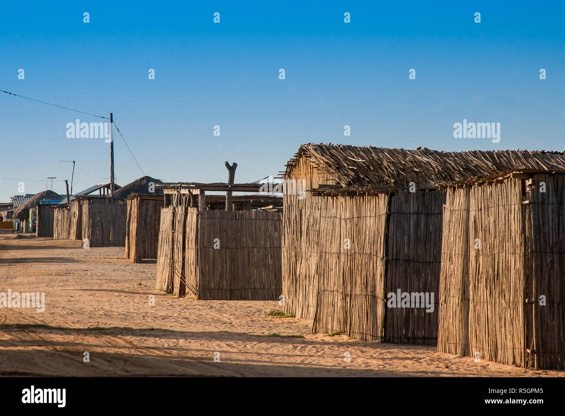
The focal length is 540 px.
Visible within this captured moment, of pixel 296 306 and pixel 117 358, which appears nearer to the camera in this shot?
pixel 117 358

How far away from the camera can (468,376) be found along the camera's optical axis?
553cm

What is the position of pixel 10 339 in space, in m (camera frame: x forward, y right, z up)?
(7.32, -3.72, -1.79)

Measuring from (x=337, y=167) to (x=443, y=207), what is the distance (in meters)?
3.58

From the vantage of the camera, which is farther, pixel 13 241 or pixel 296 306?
pixel 13 241

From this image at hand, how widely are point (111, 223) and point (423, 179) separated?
23324mm

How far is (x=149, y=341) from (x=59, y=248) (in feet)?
79.3

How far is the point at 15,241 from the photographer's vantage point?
38.6 metres

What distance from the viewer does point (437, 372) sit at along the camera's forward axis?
584 centimetres

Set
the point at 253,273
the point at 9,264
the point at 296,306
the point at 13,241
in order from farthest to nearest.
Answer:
1. the point at 13,241
2. the point at 9,264
3. the point at 253,273
4. the point at 296,306

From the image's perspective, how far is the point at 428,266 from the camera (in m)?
7.44

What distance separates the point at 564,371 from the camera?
5.38 meters

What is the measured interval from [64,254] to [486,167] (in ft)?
63.5

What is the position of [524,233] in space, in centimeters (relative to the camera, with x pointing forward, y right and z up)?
(546, 247, -26)

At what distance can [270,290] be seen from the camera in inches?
497

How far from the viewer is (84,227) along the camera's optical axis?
31.2 meters

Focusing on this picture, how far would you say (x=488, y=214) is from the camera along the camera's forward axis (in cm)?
600

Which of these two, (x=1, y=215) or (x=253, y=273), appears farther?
(x=1, y=215)

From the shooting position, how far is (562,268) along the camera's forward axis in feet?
17.9

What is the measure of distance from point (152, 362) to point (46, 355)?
1351mm

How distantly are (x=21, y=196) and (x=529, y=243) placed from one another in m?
80.9

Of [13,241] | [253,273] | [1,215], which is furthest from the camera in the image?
[1,215]

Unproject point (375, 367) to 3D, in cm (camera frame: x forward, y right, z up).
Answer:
(618, 108, -184)
